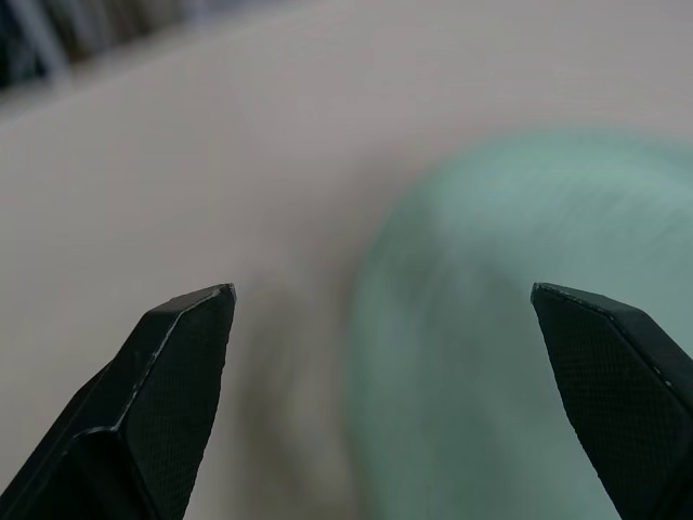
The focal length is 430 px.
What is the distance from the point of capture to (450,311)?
0.135 metres

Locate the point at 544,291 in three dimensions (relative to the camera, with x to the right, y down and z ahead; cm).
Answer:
(4.6, 0.7, 9.9)

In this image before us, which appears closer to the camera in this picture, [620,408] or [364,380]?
[620,408]

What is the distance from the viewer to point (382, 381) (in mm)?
120

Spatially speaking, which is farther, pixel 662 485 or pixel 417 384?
pixel 417 384

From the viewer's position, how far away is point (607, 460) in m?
0.074

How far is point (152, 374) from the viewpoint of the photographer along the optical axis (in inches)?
2.48

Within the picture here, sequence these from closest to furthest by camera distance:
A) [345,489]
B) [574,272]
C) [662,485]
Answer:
[662,485]
[345,489]
[574,272]

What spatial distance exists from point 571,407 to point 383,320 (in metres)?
0.058

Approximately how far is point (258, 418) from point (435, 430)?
47 millimetres

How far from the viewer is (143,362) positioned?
6.4 centimetres

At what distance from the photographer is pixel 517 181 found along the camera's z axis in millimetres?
176

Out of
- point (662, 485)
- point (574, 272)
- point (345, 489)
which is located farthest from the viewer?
point (574, 272)

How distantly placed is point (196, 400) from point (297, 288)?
62 mm

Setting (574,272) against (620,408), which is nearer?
(620,408)

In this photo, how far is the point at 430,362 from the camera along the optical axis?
124mm

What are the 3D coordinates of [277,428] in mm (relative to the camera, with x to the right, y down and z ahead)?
(-18, 43, 110)

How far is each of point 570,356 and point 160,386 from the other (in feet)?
0.254

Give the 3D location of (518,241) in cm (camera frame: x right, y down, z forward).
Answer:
(6.3, -0.8, 15.7)

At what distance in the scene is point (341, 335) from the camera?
0.418 feet

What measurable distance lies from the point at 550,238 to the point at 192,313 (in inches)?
5.25

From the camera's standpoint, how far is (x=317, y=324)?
5.09 inches
